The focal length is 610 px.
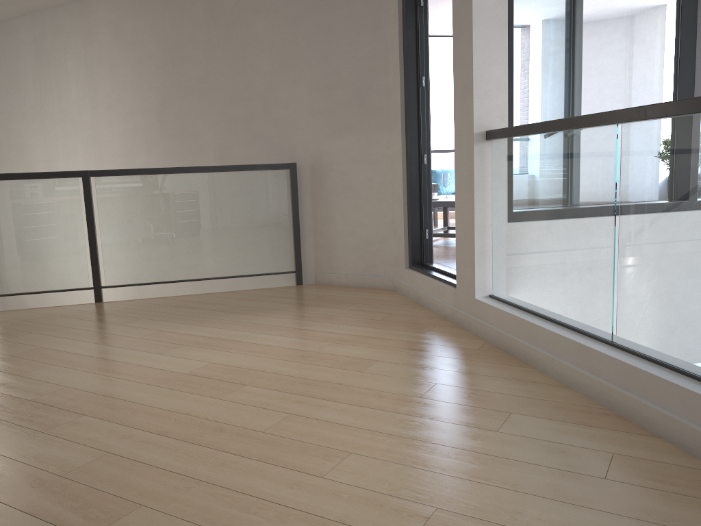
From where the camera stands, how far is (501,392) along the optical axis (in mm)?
2478

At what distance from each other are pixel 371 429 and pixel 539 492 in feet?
2.15

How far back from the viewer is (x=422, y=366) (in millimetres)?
2846

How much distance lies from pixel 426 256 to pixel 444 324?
0.90 metres

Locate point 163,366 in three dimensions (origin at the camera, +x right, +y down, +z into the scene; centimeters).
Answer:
(-93, 51, 301)

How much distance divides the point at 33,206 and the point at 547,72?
3.66 meters

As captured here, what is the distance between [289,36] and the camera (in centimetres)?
484

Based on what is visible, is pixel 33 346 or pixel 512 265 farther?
pixel 33 346

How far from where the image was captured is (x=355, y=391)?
2.55 m

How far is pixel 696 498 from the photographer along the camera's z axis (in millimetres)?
1646

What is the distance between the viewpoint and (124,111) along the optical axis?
5.92 m

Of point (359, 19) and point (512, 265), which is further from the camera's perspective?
point (359, 19)

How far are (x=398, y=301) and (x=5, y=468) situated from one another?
2.73 m

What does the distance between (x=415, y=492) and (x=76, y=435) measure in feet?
4.21

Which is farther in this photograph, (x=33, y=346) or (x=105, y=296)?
(x=105, y=296)

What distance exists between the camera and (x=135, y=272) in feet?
15.5

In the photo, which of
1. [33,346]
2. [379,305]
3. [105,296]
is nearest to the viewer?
[33,346]

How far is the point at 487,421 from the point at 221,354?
1.52 meters

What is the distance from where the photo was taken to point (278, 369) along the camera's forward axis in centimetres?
288

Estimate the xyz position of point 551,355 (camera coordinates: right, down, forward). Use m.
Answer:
(0.87, 0.40, 2.62)

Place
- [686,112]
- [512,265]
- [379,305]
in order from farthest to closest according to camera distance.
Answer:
[379,305], [512,265], [686,112]

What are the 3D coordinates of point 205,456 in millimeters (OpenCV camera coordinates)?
(-483, 642, 2014)

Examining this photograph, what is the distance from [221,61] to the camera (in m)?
5.23
